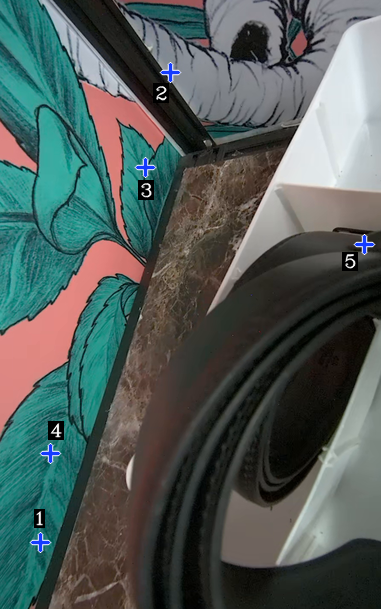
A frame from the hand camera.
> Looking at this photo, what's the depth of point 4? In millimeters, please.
296 millimetres
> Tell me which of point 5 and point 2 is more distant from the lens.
point 2
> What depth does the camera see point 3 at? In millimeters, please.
345 millimetres
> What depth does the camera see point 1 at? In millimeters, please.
296 millimetres
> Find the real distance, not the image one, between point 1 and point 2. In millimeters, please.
498 millimetres
